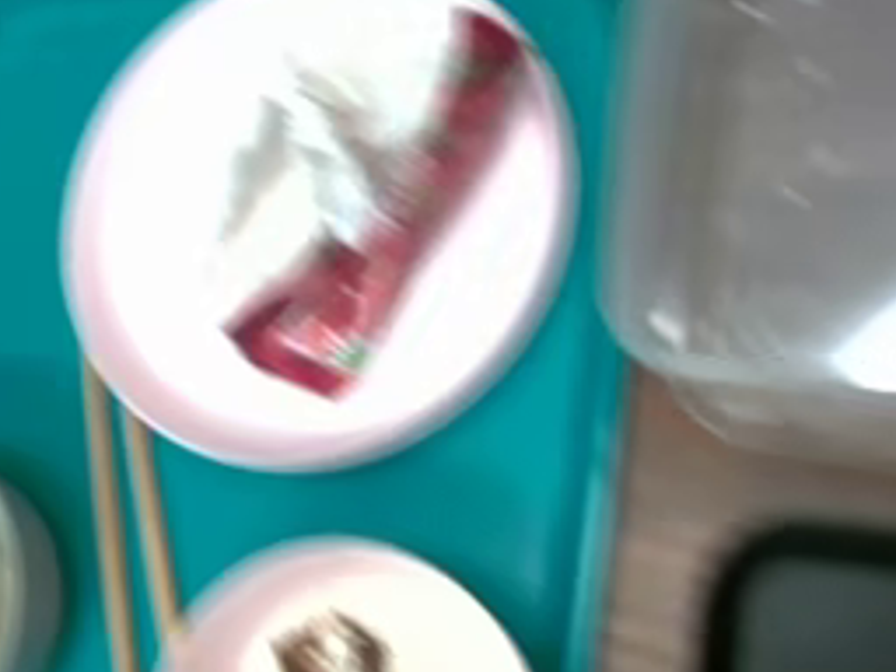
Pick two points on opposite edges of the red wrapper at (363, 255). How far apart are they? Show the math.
Actual span ~ 13.7 cm
Endpoints: (277, 372), (520, 43)
Span in the image = sqrt((520 - 277)**2 + (372 - 43)**2) = 409 px
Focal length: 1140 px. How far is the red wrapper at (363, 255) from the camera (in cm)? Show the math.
Distance = focal length * actual span / span in the image = 1140 * 13.7 / 409 = 38.2 cm
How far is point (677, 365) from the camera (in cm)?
25.1
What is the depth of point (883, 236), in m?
0.33
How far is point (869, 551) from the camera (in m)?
0.32
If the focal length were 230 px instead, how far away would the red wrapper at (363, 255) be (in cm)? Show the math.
Distance = focal length * actual span / span in the image = 230 * 13.7 / 409 = 7.7 cm
